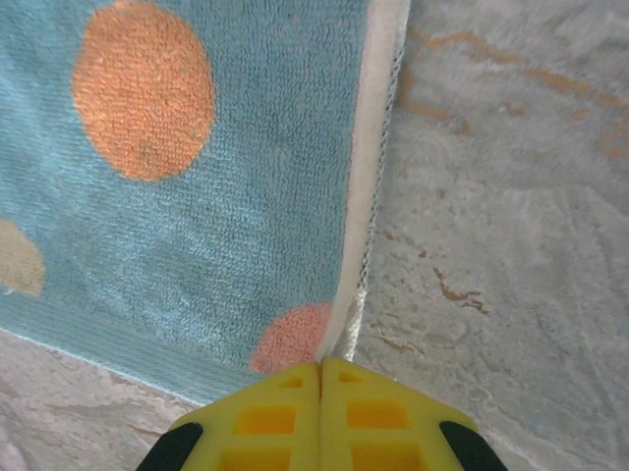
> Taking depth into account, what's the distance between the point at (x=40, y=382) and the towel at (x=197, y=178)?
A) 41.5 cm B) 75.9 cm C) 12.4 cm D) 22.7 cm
C
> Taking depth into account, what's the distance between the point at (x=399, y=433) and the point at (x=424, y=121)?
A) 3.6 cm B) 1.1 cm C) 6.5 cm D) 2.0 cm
C
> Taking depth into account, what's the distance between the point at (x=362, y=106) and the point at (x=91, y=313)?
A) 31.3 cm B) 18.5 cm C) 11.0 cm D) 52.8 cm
C
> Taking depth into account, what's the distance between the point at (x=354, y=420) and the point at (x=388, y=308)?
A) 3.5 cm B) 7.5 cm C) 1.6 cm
A
